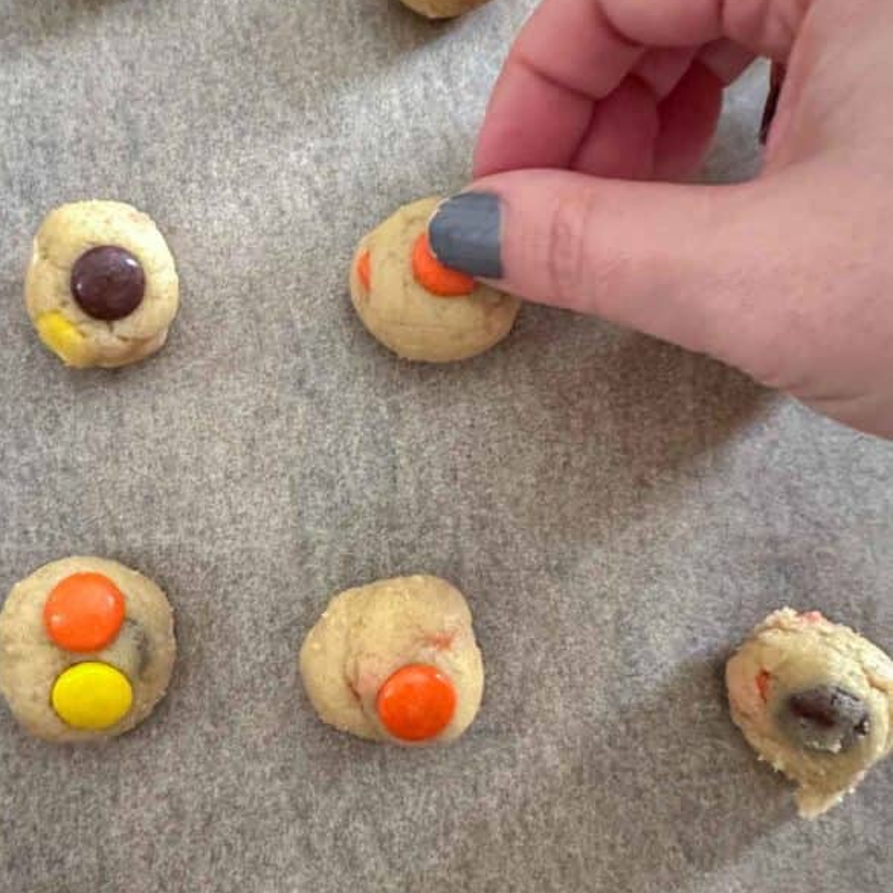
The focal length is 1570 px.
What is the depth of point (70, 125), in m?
0.31
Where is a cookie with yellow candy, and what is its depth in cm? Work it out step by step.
Location: (84, 649)
Edge pixels: (34, 735), (132, 570)
Apparent span = √((132 − 34)² + (735 − 570)²) = 192 px
Real span ≈ 3.4 cm
Depth = focal length × real span / apparent span = 1570 × 3.4 / 192 = 27.8 cm
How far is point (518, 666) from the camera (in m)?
0.30
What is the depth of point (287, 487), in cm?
30.0
